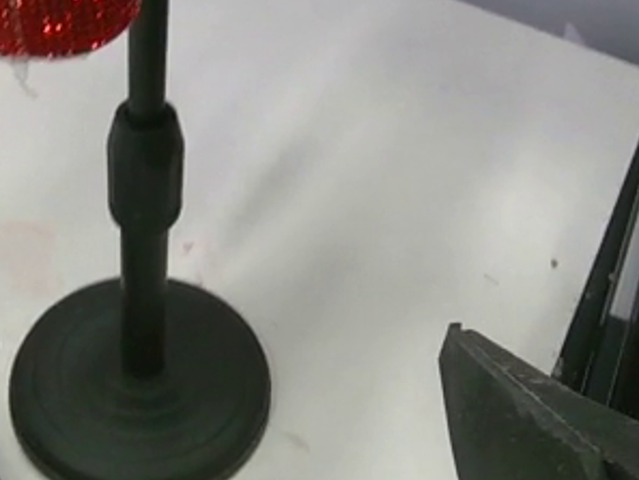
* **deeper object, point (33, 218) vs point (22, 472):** point (33, 218)
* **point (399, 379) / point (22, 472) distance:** 16.7 cm
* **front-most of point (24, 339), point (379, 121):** point (24, 339)
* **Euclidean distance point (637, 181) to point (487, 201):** 10.2 cm
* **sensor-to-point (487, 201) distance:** 48.0 cm
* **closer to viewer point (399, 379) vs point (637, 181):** point (399, 379)
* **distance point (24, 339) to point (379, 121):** 25.6 cm
